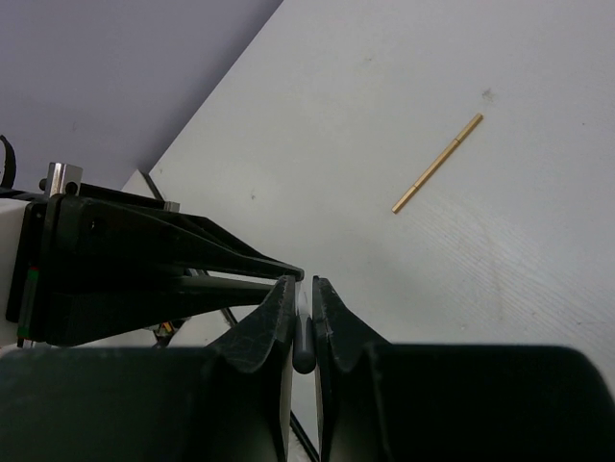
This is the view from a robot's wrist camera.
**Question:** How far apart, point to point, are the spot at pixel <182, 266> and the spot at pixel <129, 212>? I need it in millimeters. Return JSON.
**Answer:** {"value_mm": 36}

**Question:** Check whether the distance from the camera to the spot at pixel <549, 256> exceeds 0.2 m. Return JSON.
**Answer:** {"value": true}

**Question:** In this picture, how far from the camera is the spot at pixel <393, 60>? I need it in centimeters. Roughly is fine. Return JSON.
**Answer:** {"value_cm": 54}

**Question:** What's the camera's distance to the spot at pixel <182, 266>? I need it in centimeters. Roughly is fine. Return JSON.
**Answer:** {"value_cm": 18}

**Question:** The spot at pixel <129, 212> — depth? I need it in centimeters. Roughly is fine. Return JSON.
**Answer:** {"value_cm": 16}

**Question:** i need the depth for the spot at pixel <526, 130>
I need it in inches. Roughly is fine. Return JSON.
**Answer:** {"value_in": 16}

